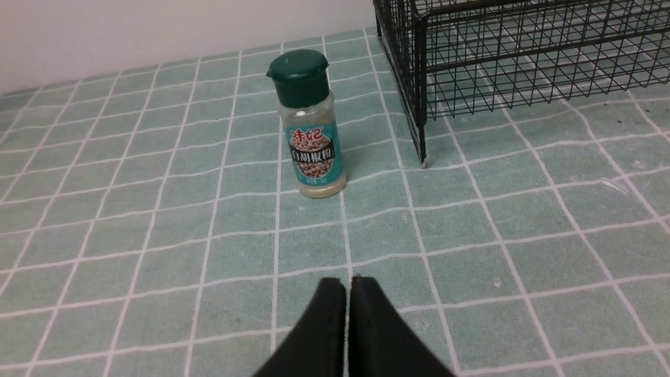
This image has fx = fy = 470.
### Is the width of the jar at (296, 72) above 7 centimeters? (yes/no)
No

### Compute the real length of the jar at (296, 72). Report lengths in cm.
10.5 centimeters

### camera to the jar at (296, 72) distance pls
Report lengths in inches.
11.1 inches

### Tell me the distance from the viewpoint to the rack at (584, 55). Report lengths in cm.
45.0 centimeters

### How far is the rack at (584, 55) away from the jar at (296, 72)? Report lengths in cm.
31.5 centimeters

